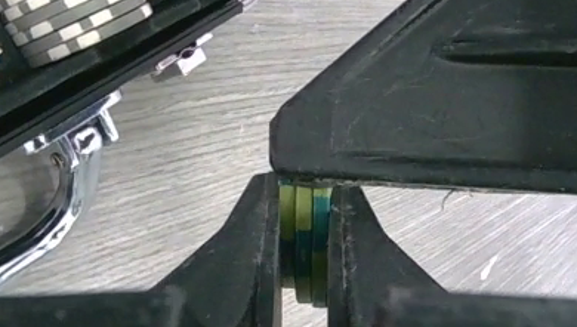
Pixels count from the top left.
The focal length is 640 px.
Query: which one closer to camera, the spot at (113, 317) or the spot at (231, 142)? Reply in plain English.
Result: The spot at (113, 317) is closer.
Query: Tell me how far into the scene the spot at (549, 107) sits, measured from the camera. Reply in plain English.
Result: It's roughly 10.4 centimeters from the lens.
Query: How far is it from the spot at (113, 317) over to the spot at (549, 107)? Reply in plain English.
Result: Somewhere around 8.9 centimeters.
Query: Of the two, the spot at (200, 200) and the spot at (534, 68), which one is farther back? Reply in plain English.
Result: Farther: the spot at (200, 200)
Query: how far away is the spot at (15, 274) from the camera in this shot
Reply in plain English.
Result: I'd say 18.8 centimeters.
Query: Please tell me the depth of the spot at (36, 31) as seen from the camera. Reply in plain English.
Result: It's about 16.9 centimeters away.
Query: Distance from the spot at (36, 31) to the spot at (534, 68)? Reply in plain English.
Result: My estimate is 12.7 centimeters.
